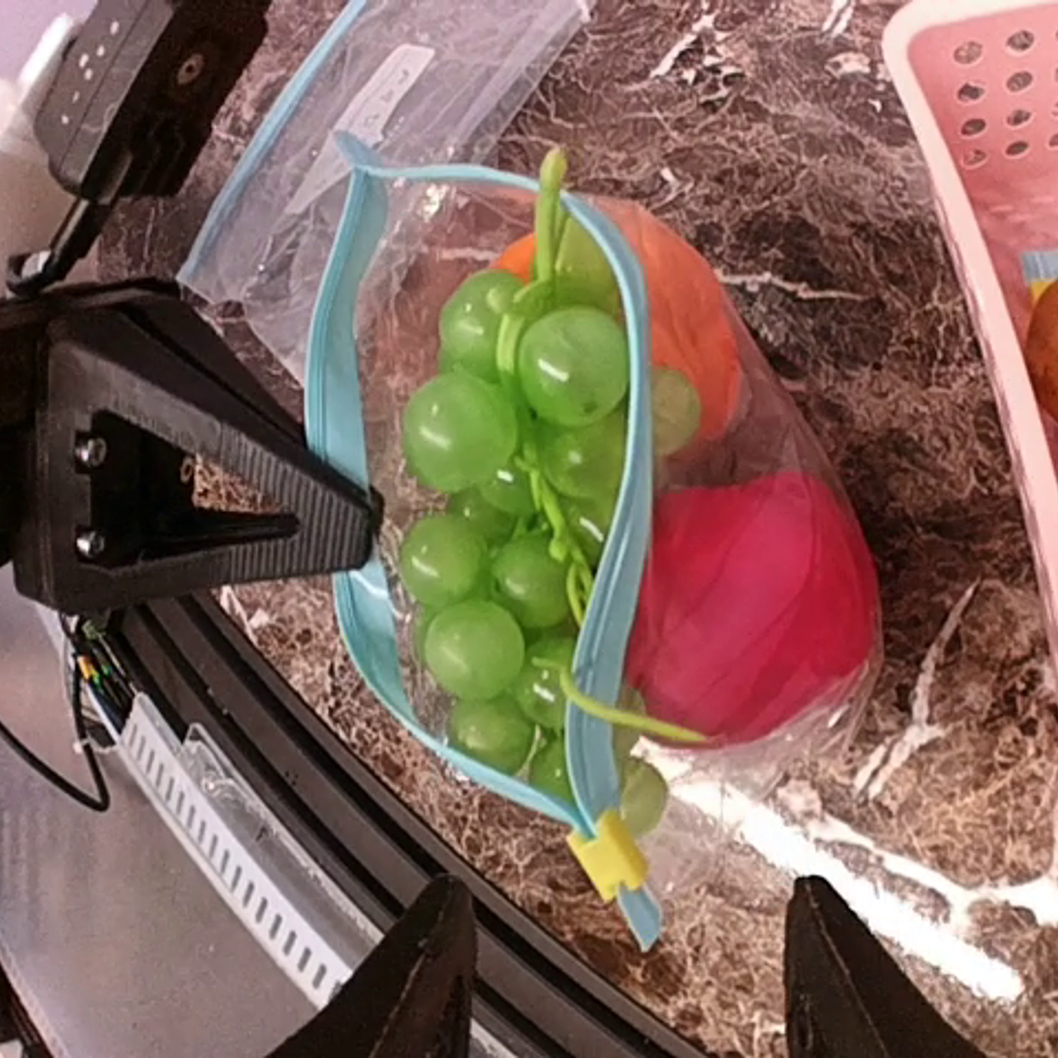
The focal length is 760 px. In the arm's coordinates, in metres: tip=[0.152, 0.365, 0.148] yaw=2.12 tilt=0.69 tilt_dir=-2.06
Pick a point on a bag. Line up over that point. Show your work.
Bag: at (611, 607)
Where the gripper would land: (803, 756)
Offset right in the image ≈ -0.012 m
Offset up in the image ≈ 0.042 m
Image right, in the arm's axes = (cos(yaw), sin(yaw)) = (cos(2.12), sin(2.12)) = (-0.522, 0.853)
Image up, in the arm's axes = (-sin(yaw), cos(yaw)) = (-0.853, -0.522)
Move = offset right × image right + offset up × image up = -0.012 × (-0.522, 0.853) + 0.042 × (-0.853, -0.522) = (-0.030, -0.032) m
New position = tip + move = (0.152, 0.365) + (-0.030, -0.032) = (0.122, 0.333) m
Distance to move = √((-0.030)² + (-0.032)²) = 0.044 m
Lined up before the move (within 0.02 m)? 0.044 ≥ 0.02, so no
